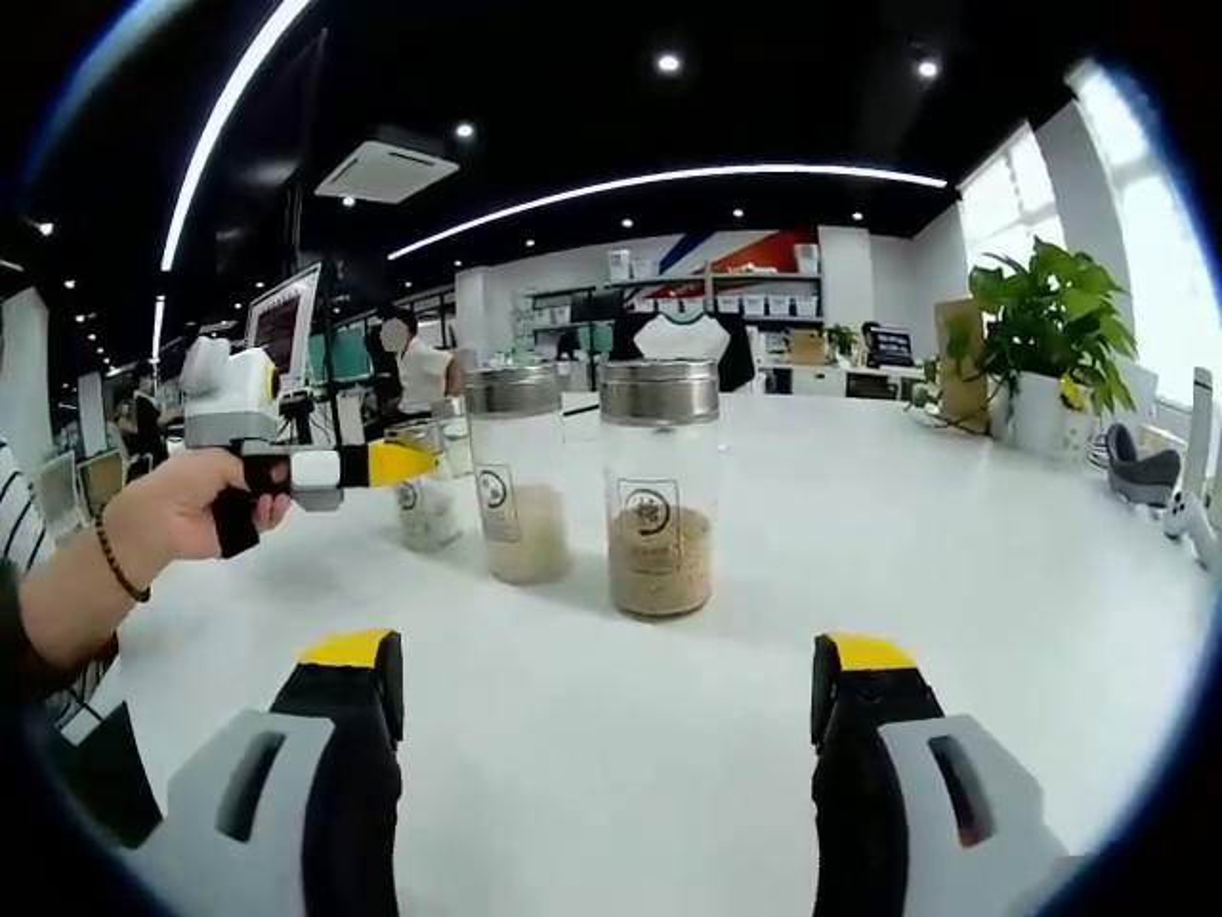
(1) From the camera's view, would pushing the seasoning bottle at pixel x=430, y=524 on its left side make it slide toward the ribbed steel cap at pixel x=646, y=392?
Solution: Yes.
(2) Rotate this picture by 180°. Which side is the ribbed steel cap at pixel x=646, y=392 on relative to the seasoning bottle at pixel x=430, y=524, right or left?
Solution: Left.
